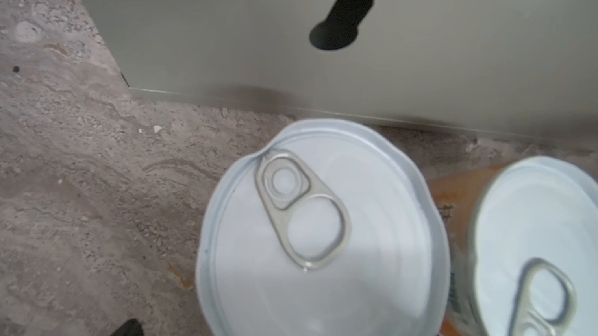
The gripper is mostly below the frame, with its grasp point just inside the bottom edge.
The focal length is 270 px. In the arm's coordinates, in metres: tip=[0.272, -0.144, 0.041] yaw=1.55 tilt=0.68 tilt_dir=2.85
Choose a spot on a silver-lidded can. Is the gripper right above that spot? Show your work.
Silver-lidded can: pixel (323, 257)
Going straight down, the gripper lands at: (268, 334)
Gap right in the image ≈ 0.009 m
Gap up in the image ≈ 0.026 m
Image right, in the arm's axes = (cos(yaw), sin(yaw)) = (cos(1.55), sin(1.55)) = (0.021, 1.000)
Image up, in the arm's axes = (-sin(yaw), cos(yaw)) = (-1.000, 0.021)
Move = gap right × image right + gap up × image up = 0.009 × (0.021, 1.000) + 0.026 × (-1.000, 0.021) = (-0.026, 0.010) m
Target = tip + move = (0.272, -0.144) + (-0.026, 0.010) = (0.246, -0.134) m
Distance to move = √((-0.026)² + 0.010²) = 0.028 m
Lined up (within 0.02 m)? 0.028 ≥ 0.02, so no
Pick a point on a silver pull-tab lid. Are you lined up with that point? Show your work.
Silver pull-tab lid: pixel (289, 184)
Going straight down, the gripper lands at: (268, 334)
Gap right in the image ≈ 0.000 m
Gap up in the image ≈ 0.045 m
Image right, in the arm's axes = (cos(yaw), sin(yaw)) = (cos(1.55), sin(1.55)) = (0.021, 1.000)
Image up, in the arm's axes = (-sin(yaw), cos(yaw)) = (-1.000, 0.021)
Move = gap right × image right + gap up × image up = 0.000 × (0.021, 1.000) + 0.045 × (-1.000, 0.021) = (-0.045, 0.001) m
Target = tip + move = (0.272, -0.144) + (-0.045, 0.001) = (0.227, -0.143) m
Distance to move = √((-0.045)² + 0.001²) = 0.045 m
Lined up (within 0.02 m)? 0.045 ≥ 0.02, so no
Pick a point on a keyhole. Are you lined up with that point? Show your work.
Keyhole: pixel (323, 38)
Going straight down, the gripper lands at: (268, 334)
Gap right in the image ≈ 0.017 m
Gap up in the image ≈ 0.097 m
Image right, in the arm's axes = (cos(yaw), sin(yaw)) = (cos(1.55), sin(1.55)) = (0.021, 1.000)
Image up, in the arm's axes = (-sin(yaw), cos(yaw)) = (-1.000, 0.021)
Move = gap right × image right + gap up × image up = 0.017 × (0.021, 1.000) + 0.097 × (-1.000, 0.021) = (-0.097, 0.019) m
Target = tip + move = (0.272, -0.144) + (-0.097, 0.019) = (0.175, -0.125) m
Distance to move = √((-0.097)² + 0.019²) = 0.099 m
Lined up (within 0.02 m)? 0.099 ≥ 0.02, so no
